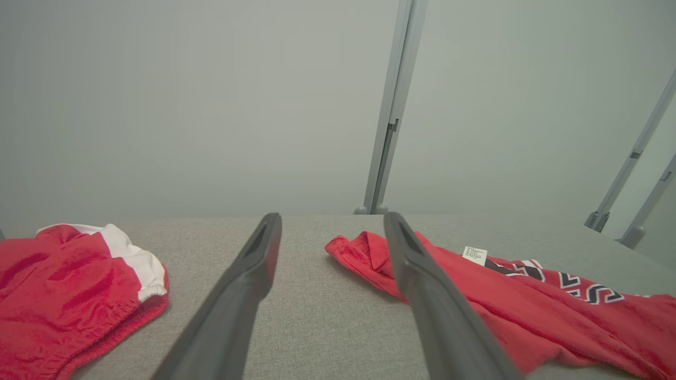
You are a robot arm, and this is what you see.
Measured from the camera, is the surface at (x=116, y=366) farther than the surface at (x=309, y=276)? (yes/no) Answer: No.
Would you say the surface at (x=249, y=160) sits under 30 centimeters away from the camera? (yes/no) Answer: No.
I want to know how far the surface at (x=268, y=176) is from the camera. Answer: 68.8 centimeters.
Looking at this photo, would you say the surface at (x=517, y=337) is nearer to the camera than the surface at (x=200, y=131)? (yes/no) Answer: Yes.
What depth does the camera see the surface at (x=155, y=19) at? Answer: 49.4 centimeters.
